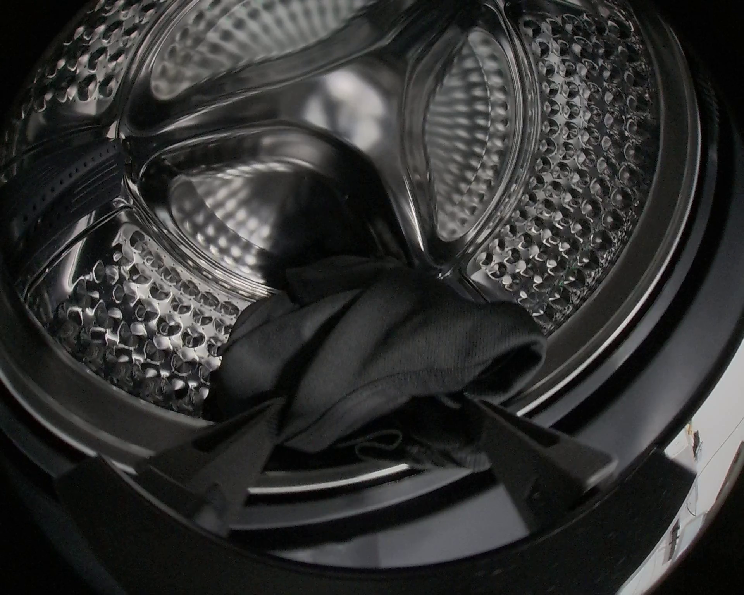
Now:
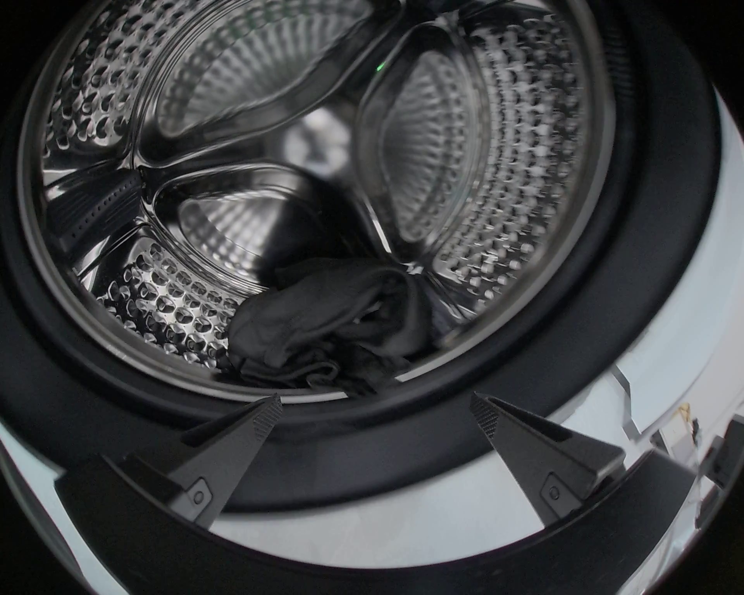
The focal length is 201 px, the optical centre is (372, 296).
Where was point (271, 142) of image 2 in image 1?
[290, 103]
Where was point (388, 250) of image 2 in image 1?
[423, 250]
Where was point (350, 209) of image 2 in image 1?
[384, 195]
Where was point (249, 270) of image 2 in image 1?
[253, 266]
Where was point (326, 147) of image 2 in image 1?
[361, 114]
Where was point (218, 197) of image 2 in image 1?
[217, 172]
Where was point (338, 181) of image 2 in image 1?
[369, 159]
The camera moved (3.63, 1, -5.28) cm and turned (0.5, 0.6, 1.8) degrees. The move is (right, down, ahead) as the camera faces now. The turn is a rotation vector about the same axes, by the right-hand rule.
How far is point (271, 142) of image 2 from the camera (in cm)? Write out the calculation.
Match in image 1: (290, 103)
Lens distortion: too large to triangulate
Estimated depth: about 17.5 cm
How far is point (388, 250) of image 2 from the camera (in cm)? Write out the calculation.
Match in image 1: (423, 250)
Lens distortion: small
Corrected for the turn = (423, 250) rotated by (-0.5, -0.6, -1.8) degrees = (419, 250)
Parallax in x = 419 - 388 = 31 px
Pixels from centre = 419 - 372 = 47 px
Depth = (focal length * move right - pixels from centre * move ahead) / parallax = (201 * 3.63 - 47 * (-5.28)) / 31 = (729.63 - (-248.16)) / 31 = 977.79 / 31 = 31.5 cm
